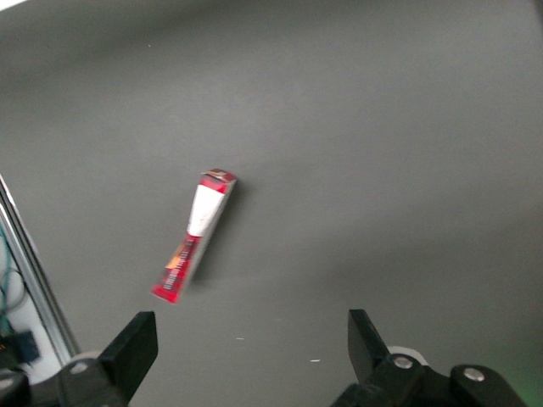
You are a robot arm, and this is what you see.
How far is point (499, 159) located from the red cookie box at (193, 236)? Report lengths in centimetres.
52.2 cm
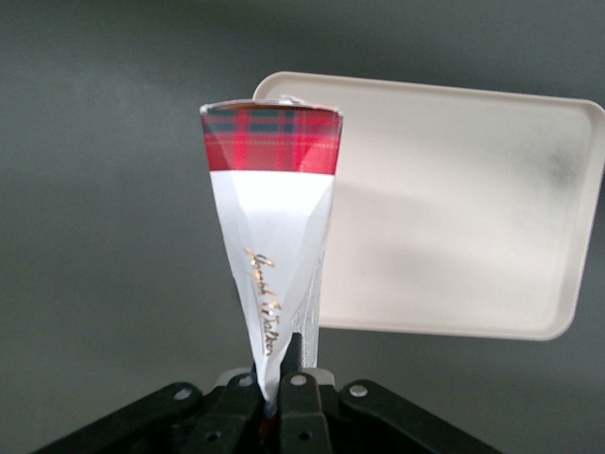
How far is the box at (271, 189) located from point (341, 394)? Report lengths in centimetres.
6.7 cm
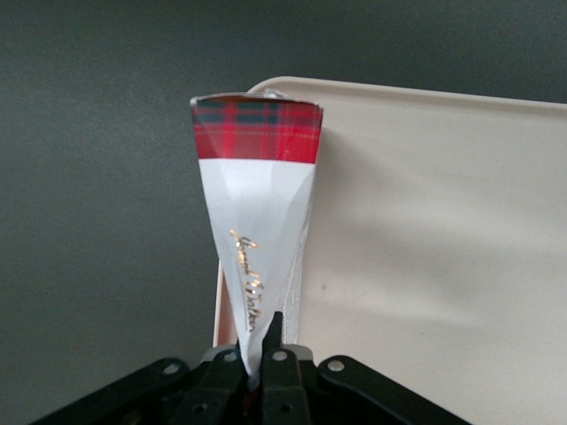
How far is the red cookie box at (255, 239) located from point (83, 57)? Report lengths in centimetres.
18.8 cm
